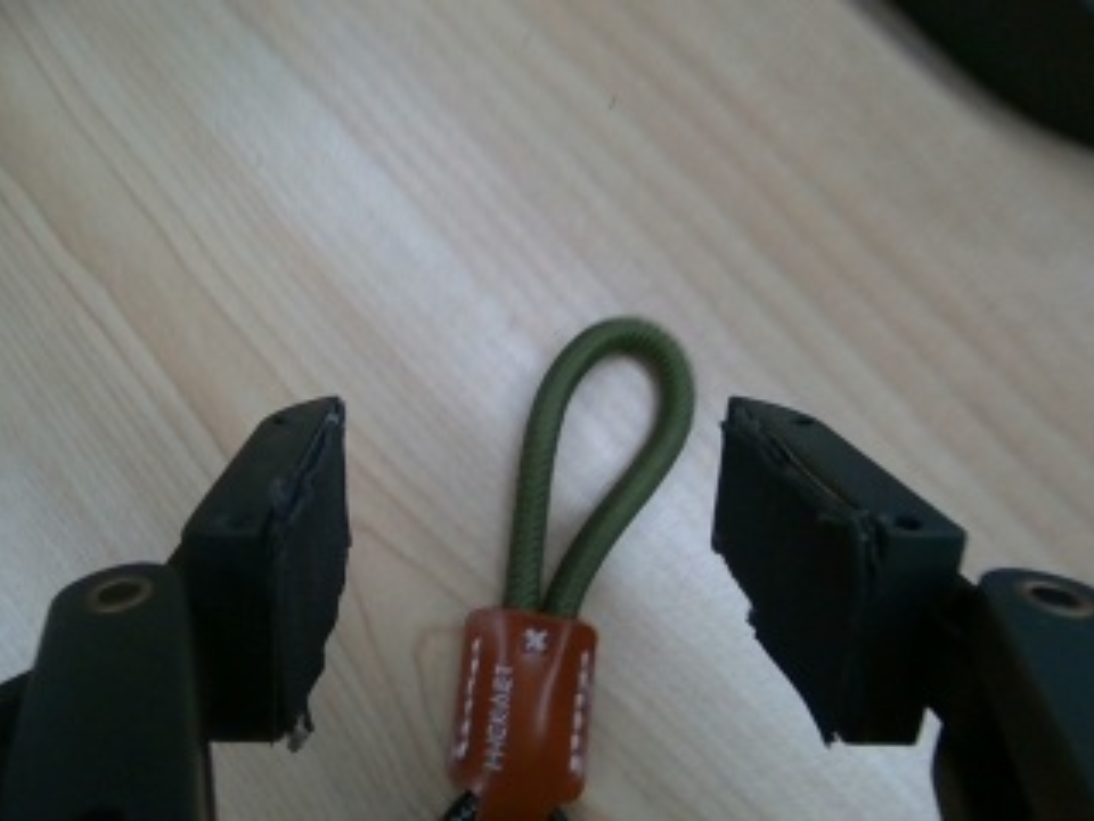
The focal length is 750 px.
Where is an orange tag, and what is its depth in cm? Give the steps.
Pixel: (524, 696)
Endpoints: (458, 710), (587, 723)
Apparent size = √((587 − 458)² + (723 − 710)²) = 130 px
Real size ≈ 2.4 cm
Distance from the camera = focal length × real size ÷ apparent size = 750 × 2.4 ÷ 130 = 13.8 cm
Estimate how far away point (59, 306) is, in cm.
16.4
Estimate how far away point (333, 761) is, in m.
0.144
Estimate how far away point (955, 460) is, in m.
0.159
